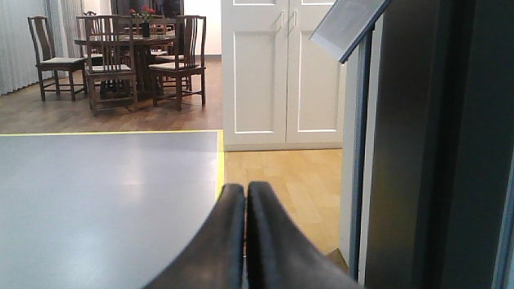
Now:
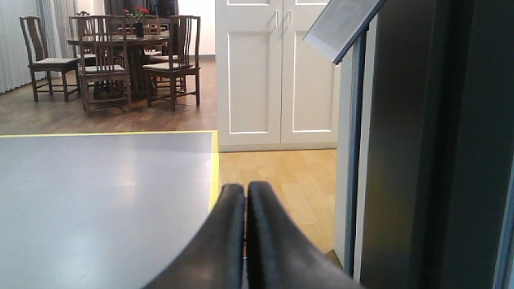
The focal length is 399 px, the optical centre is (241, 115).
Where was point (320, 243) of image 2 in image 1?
[324, 242]
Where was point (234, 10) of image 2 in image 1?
[240, 10]
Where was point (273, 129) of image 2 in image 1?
[278, 128]
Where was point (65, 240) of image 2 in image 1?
[72, 238]
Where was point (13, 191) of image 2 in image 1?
[20, 189]
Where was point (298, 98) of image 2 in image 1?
[303, 98]
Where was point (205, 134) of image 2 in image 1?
[211, 134]
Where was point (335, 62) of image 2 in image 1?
[341, 61]
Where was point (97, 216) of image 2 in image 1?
[103, 215]
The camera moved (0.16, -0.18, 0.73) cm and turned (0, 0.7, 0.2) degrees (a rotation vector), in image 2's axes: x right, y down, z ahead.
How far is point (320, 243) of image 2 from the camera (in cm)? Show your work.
Same point in image 1: (324, 242)
Lens distortion: small
Without the rotation = (324, 242) rotated by (0, -0.7, -0.2) degrees = (319, 241)
Shift in y = 241 - 243 = -2 px, too small to triangulate
Depth by eye ≈ 181.2 cm
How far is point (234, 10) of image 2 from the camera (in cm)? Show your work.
Same point in image 1: (240, 10)
Lens distortion: small
Without the rotation = (240, 10) rotated by (0, -0.7, -0.2) degrees = (235, 10)
Shift in x = 235 - 234 = 1 px, too small to triangulate
Depth by eye ≈ 267.6 cm
